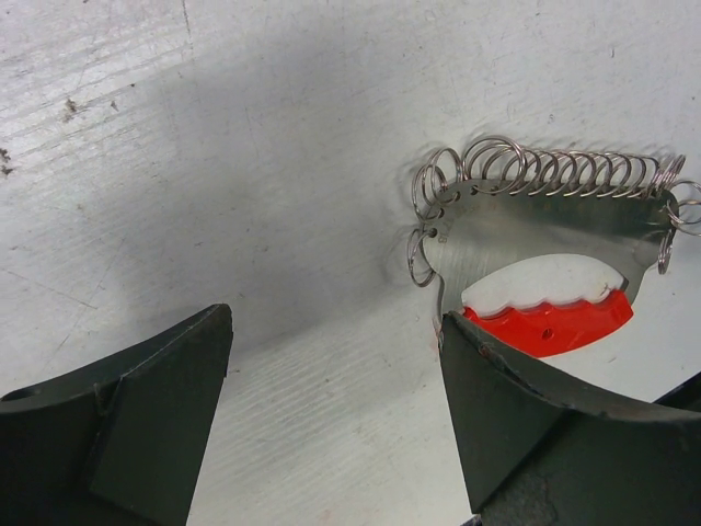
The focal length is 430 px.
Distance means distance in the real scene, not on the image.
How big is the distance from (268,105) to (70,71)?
57 mm

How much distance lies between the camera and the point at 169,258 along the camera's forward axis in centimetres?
14.8

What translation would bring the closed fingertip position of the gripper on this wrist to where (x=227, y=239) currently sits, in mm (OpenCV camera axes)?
(-38, -27, 3)

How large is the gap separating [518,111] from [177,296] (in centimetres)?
15.1

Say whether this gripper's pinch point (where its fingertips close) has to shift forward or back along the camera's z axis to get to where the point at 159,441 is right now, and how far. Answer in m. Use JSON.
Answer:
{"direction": "back", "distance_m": 0.054}

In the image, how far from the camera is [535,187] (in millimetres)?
189

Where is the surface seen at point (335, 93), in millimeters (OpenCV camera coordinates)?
(-4, -60, 148)

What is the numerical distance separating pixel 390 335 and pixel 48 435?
14.3 centimetres

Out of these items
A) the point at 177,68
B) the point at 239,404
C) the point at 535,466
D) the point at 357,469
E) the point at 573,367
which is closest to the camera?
the point at 535,466

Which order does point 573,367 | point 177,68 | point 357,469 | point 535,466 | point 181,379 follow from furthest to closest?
1. point 573,367
2. point 357,469
3. point 177,68
4. point 181,379
5. point 535,466

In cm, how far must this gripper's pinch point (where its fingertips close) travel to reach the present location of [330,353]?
3.8

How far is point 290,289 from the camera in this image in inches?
6.57

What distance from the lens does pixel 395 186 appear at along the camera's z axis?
0.549ft

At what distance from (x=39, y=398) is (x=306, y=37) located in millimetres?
125

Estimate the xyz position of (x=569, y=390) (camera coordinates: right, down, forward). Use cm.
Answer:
(4.2, 2.3, 8.0)

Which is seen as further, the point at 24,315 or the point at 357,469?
the point at 357,469

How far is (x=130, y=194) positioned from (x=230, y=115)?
0.041 meters

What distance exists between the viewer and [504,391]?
3.39 inches

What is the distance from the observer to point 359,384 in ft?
0.635

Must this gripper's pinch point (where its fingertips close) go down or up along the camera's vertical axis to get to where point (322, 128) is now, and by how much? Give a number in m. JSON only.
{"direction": "up", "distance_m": 0.066}

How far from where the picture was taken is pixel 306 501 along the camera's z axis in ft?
0.677

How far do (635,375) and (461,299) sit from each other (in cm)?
15.3

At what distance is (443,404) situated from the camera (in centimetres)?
21.5

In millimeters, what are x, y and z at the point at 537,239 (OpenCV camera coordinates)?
(88, -13, 199)

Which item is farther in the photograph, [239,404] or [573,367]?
[573,367]

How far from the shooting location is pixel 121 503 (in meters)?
0.081

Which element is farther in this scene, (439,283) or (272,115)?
(439,283)
